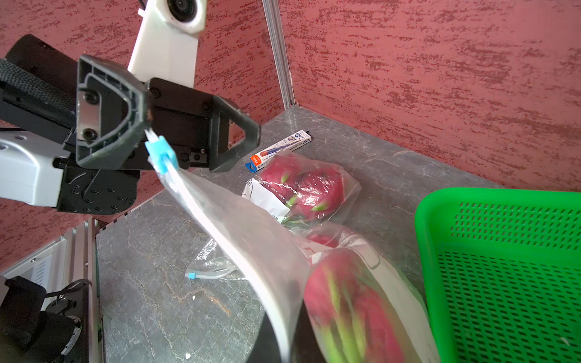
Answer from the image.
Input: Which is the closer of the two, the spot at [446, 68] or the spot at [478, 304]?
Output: The spot at [478, 304]
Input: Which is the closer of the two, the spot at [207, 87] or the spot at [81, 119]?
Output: The spot at [81, 119]
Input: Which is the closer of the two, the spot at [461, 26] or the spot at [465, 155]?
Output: The spot at [461, 26]
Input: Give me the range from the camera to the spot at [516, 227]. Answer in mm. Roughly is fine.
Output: 301 mm
